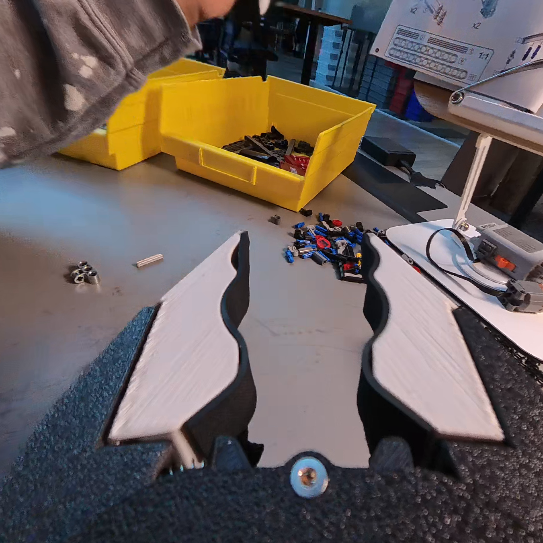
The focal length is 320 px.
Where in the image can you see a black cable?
(429, 247)

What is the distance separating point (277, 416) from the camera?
0.200m

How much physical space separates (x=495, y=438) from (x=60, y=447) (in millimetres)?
81

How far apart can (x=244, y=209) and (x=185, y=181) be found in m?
0.098

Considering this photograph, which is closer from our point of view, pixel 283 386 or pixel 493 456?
pixel 493 456

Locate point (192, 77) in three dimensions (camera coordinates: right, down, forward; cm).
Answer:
(-11.3, -29.0, 50.3)

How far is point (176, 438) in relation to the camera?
0.065 metres

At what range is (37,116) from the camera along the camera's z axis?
0.266m

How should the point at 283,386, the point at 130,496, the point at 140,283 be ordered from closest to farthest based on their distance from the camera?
1. the point at 130,496
2. the point at 283,386
3. the point at 140,283

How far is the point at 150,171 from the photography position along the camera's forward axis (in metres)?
0.450

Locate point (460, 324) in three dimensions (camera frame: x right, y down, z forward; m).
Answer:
(0.051, 0.014, 0.082)

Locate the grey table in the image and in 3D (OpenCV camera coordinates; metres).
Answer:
[48, 323], at (-0.148, 0.036, 0.240)

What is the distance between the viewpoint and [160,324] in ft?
0.300

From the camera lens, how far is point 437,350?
75 mm

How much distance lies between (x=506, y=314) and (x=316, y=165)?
258 mm

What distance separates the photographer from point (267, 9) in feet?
0.895

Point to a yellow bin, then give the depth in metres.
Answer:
(236, 173), 0.405 metres

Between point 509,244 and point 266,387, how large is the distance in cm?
30.2

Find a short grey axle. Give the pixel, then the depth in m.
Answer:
(149,259), 0.299 m

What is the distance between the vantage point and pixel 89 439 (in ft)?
0.215

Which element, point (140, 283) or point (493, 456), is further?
point (140, 283)
